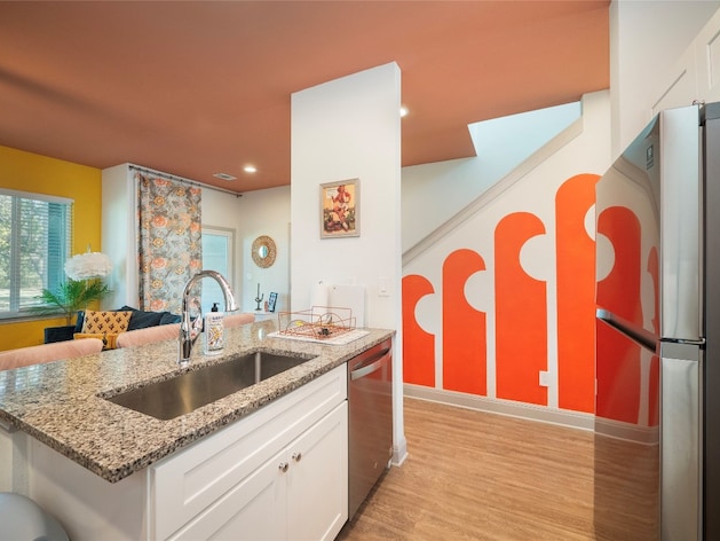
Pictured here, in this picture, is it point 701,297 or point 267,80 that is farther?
point 267,80

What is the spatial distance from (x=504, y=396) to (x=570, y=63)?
2.62 metres

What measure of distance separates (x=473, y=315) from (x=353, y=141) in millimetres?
1914

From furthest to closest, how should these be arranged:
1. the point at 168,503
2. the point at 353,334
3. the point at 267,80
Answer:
the point at 267,80
the point at 353,334
the point at 168,503

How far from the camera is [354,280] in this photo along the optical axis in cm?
226

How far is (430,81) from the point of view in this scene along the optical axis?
93.6 inches

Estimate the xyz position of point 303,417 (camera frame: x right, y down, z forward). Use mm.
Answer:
(-215, 563, 1243)

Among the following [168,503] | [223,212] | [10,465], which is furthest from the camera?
[223,212]

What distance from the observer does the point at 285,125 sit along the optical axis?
3.10 metres

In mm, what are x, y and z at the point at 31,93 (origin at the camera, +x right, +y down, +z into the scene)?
(-2505, -1348, 2464)

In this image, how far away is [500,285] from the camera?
9.76ft

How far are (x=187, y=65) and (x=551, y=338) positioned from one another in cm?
344

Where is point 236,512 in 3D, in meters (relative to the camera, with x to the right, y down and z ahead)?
(-0.36, 0.70, 0.93)

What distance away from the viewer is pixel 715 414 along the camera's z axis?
775 mm

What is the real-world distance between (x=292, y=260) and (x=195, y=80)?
1.46 metres

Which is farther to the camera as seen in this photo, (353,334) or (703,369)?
(353,334)

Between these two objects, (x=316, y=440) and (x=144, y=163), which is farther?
(x=144, y=163)

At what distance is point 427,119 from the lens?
295 centimetres

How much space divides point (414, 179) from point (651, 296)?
370 centimetres

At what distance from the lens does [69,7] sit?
167 centimetres

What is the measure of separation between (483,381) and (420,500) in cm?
144

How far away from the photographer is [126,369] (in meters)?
1.27

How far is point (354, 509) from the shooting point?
1.61 meters
